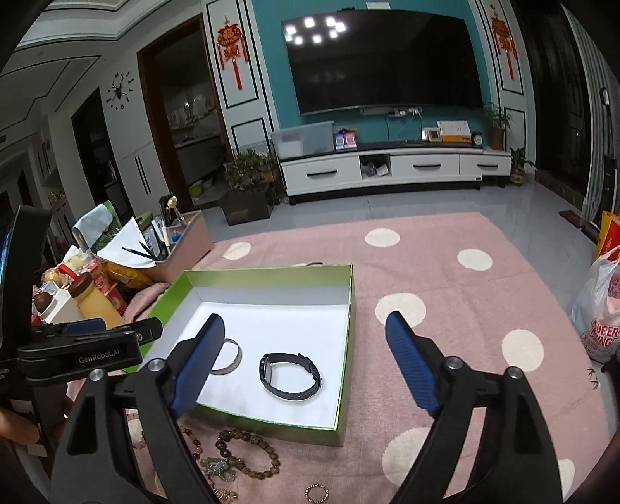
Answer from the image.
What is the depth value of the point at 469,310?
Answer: 27.1 cm.
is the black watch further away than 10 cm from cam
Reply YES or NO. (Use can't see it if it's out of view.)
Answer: YES.
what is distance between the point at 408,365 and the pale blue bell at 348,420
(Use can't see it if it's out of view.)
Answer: can't see it
